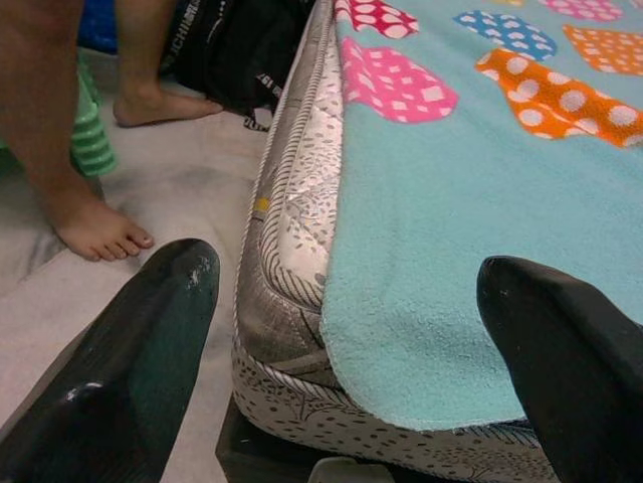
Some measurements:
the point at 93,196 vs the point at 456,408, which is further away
The point at 93,196 is more distant.

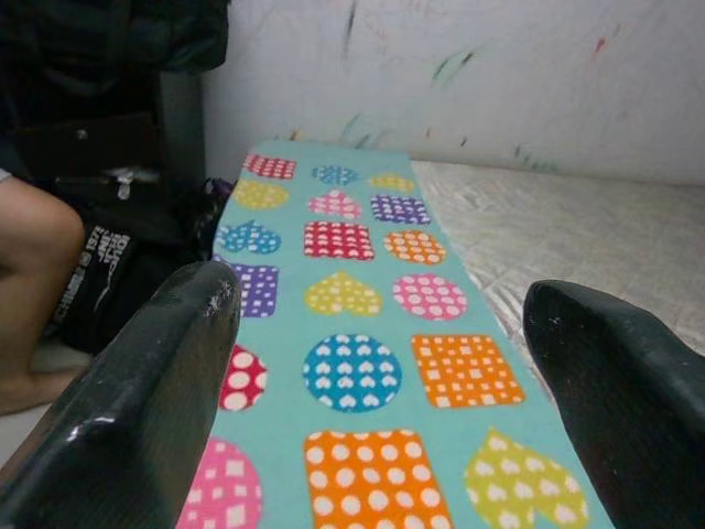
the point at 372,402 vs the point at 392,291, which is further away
The point at 392,291 is more distant.

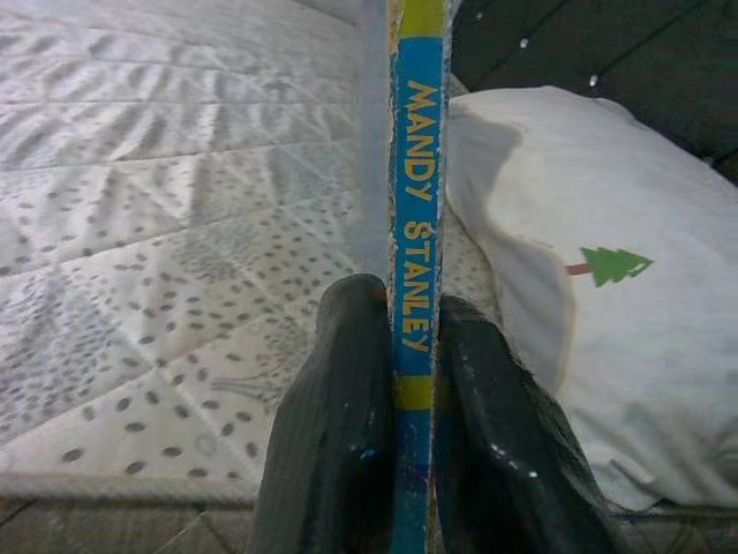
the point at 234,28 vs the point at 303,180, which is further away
The point at 234,28 is more distant.

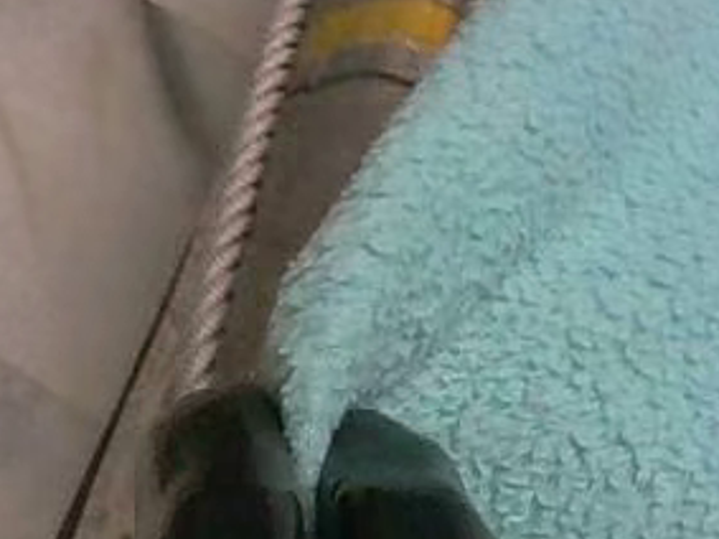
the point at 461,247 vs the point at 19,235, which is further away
The point at 19,235 is more distant.

